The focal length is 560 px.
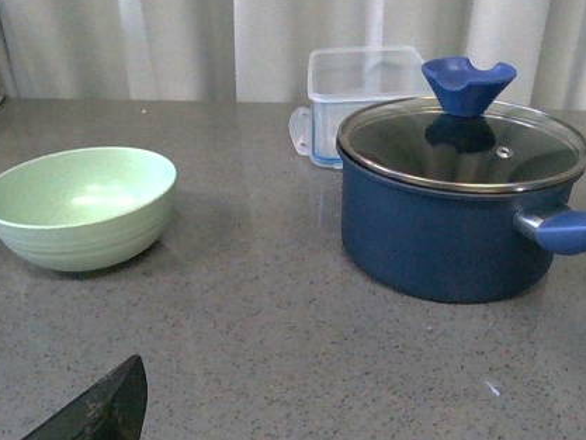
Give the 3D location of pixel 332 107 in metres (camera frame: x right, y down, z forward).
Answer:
(0.039, -0.108, 0.546)

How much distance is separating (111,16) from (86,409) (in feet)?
2.50

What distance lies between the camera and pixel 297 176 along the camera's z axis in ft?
1.82

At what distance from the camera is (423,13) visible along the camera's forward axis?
2.293ft

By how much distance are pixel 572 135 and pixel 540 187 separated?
0.08m

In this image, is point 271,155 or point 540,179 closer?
point 540,179

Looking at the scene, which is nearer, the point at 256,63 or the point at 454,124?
the point at 454,124

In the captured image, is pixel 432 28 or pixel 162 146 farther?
pixel 432 28

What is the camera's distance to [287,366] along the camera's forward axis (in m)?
0.32

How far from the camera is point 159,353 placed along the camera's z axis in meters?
0.34

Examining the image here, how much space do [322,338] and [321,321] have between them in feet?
0.05

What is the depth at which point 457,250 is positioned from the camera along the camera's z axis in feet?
1.14

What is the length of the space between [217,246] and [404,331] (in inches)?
6.59

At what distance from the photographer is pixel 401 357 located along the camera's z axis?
0.33 meters

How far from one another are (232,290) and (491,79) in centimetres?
22.0

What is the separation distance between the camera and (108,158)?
476 mm

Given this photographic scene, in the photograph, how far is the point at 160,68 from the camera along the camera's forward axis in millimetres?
767

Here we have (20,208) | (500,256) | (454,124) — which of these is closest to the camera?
(500,256)

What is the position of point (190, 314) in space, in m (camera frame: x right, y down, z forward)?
(-0.067, 0.062, 0.368)

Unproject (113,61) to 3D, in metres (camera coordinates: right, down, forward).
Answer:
(-0.245, -0.217, 0.786)

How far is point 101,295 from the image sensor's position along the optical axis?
0.39 m

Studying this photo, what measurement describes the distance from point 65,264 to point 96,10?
1.617 ft

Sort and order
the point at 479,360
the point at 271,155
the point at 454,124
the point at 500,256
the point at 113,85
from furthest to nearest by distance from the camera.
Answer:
the point at 113,85, the point at 271,155, the point at 454,124, the point at 500,256, the point at 479,360
